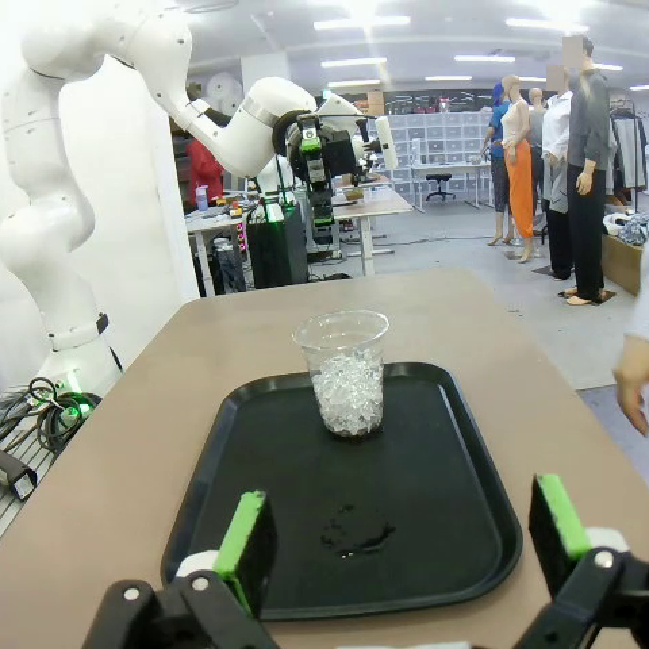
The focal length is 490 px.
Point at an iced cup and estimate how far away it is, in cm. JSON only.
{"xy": [341, 377], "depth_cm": 42.8}
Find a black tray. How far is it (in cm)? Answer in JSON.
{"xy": [398, 521], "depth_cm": 35.0}
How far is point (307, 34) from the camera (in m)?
4.985
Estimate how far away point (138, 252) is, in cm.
187.3
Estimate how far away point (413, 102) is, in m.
5.453
